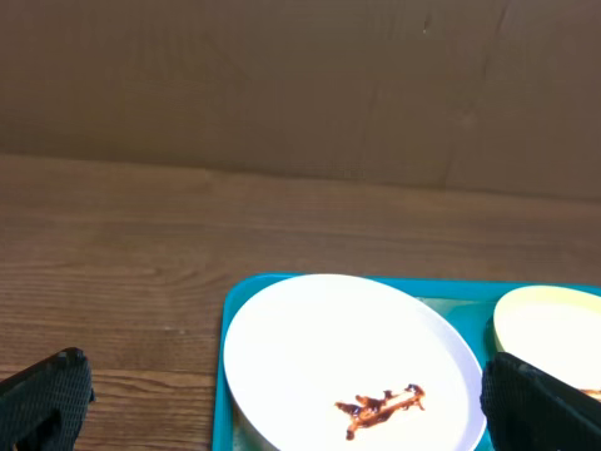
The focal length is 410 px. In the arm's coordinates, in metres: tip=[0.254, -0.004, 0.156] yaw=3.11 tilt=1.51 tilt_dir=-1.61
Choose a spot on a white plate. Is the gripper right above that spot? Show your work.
White plate: at (333, 338)
Going straight down, the gripper lands: below the image
Error right in the image ~ 0.060 m
Error up in the image ~ 0.175 m
Image right, in the arm's axes = (cos(yaw), sin(yaw)) = (cos(3.11), sin(3.11)) = (-1.000, 0.032)
Image up, in the arm's axes = (-sin(yaw), cos(yaw)) = (-0.032, -1.000)
Move = error right * image right + error up * image up = 0.060 * (-1.000, 0.032) + 0.175 * (-0.032, -1.000) = (-0.066, -0.173) m
New position = tip + move = (0.254, -0.004) + (-0.066, -0.173) = (0.188, -0.177) m
Length of the move = sqrt((-0.066)**2 + (-0.173)**2) = 0.185 m
Lined up (within 0.02 m)? 0.185 >= 0.02, so no
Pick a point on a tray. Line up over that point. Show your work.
Tray: at (462, 300)
Going straight down, the gripper lands: below the image
Error right in the image ~ 0.192 m
Error up in the image ~ 0.241 m
Image right, in the arm's axes = (cos(yaw), sin(yaw)) = (cos(3.11), sin(3.11)) = (-1.000, 0.032)
Image up, in the arm's axes = (-sin(yaw), cos(yaw)) = (-0.032, -1.000)
Move = error right * image right + error up * image up = 0.192 * (-1.000, 0.032) + 0.241 * (-0.032, -1.000) = (-0.200, -0.235) m
New position = tip + move = (0.254, -0.004) + (-0.200, -0.235) = (0.054, -0.239) m
Length of the move = sqrt((-0.200)**2 + (-0.235)**2) = 0.309 m
Lined up already (within 0.02 m)? 0.309 >= 0.02, so no
